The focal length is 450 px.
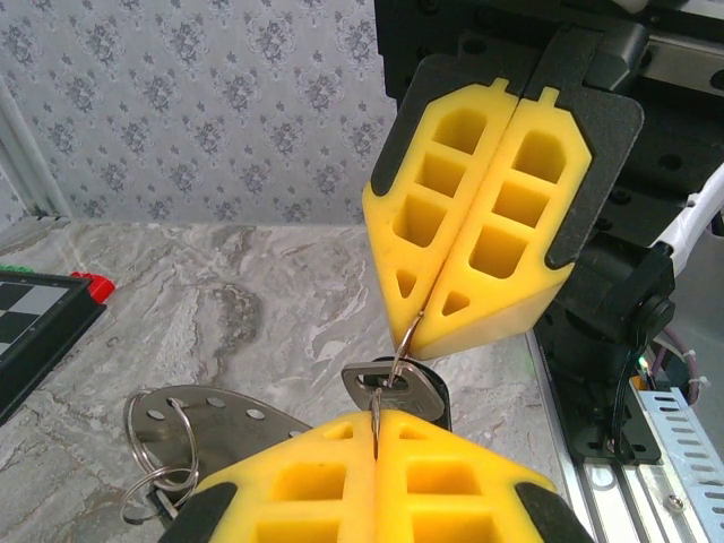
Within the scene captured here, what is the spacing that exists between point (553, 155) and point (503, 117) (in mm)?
14

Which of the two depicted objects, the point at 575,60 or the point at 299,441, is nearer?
the point at 299,441

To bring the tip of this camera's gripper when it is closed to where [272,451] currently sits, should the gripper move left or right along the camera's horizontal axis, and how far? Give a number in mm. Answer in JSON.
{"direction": "left", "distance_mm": 17}

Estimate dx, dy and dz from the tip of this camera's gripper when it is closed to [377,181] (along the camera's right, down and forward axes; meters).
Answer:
(0.001, -0.057, 0.013)

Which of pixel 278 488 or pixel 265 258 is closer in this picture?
pixel 278 488

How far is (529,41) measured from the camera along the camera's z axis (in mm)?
110

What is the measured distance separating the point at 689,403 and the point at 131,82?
2.505ft

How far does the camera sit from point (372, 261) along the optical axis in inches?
22.44

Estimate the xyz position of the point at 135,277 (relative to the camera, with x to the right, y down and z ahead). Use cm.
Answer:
(-29.2, 0.7, 55.4)

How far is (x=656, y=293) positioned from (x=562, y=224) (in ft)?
0.96

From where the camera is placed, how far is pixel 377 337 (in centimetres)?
46.7

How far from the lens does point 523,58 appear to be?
104 mm

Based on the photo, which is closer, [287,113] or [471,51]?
[471,51]

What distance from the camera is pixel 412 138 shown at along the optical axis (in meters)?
0.11

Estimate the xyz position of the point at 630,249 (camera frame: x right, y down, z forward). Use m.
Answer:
(0.197, -0.017, 0.330)

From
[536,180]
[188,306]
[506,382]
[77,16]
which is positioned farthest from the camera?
[77,16]

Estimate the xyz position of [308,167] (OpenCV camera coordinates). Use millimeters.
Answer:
(-90, -158, 674)

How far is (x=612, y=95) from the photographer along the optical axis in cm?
9.5

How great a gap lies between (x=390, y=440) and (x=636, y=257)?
318 mm

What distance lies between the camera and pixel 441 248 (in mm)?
101

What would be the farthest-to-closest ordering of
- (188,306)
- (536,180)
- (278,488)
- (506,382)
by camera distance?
(188,306)
(506,382)
(536,180)
(278,488)

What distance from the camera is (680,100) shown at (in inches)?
4.56

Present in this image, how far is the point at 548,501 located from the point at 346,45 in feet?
1.97

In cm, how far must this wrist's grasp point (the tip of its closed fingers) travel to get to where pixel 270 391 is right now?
34.5

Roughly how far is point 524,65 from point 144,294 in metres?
0.53

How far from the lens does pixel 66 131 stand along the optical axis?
667 mm

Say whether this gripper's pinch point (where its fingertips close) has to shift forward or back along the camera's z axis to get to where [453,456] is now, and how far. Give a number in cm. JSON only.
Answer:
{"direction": "back", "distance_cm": 2.2}
